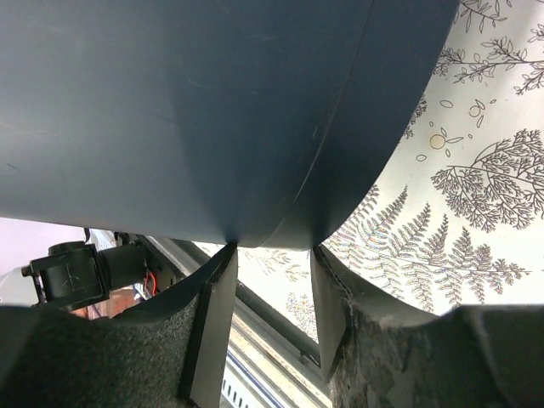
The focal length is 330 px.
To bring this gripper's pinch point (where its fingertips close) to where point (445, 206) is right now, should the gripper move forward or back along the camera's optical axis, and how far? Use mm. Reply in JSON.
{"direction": "forward", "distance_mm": 58}

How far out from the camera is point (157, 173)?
0.096m

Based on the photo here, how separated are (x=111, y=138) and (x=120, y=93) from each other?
0.043 feet

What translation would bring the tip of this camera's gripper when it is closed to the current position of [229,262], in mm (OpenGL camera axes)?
(-16, -1, 30)

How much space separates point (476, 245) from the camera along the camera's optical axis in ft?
0.653

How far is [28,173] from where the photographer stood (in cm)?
9.0

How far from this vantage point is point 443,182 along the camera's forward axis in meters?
0.207

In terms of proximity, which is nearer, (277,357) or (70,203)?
(70,203)

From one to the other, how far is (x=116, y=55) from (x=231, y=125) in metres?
0.030

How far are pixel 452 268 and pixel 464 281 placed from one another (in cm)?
1.0

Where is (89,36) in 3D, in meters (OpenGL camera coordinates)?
(-0.039, 0.036, -0.069)

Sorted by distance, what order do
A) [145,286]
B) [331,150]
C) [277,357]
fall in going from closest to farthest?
[331,150] < [277,357] < [145,286]

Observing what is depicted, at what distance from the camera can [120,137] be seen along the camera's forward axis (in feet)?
0.278

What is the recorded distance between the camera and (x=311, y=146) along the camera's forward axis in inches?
3.80

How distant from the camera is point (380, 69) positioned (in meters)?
0.083

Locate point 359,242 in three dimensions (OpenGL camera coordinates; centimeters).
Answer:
(6.5, -2.7, -25.6)

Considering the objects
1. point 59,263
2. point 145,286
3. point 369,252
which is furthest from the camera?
point 145,286

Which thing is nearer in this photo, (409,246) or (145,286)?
(409,246)

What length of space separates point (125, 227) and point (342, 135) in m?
0.086

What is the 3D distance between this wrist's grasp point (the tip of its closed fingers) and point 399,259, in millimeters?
124

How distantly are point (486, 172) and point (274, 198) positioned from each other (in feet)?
0.478

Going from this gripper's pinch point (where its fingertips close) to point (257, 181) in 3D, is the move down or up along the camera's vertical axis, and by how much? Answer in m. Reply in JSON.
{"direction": "up", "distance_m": 0.027}

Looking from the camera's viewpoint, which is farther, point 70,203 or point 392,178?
point 392,178

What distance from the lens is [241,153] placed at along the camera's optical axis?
95mm

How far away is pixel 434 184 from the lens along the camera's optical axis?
0.211m

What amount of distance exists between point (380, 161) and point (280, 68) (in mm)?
44

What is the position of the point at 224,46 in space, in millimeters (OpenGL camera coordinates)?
(-11, 36, -74)
